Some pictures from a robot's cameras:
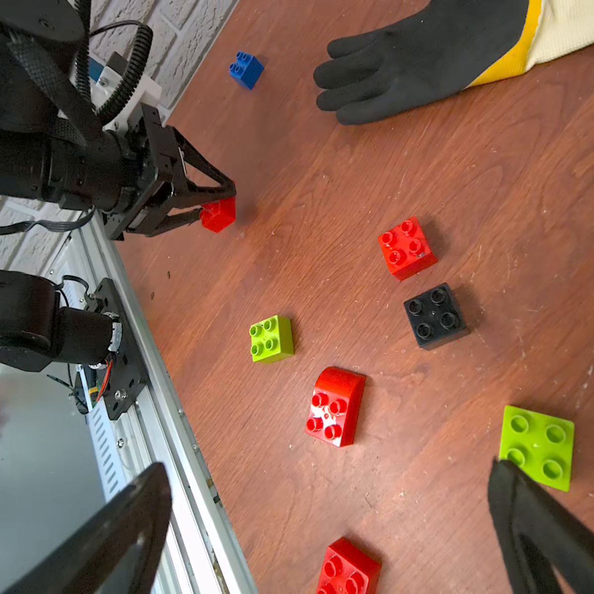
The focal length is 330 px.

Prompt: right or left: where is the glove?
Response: Right

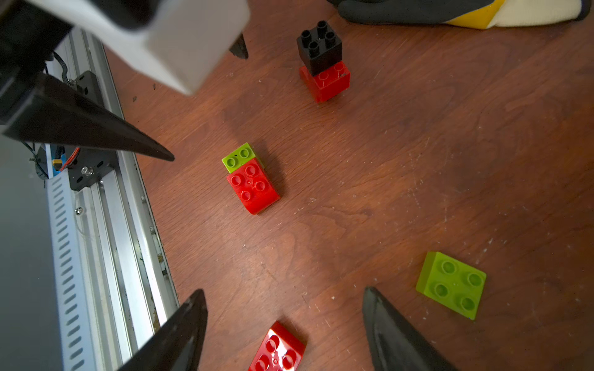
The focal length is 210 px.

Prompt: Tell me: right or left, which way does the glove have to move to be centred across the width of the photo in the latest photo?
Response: Left

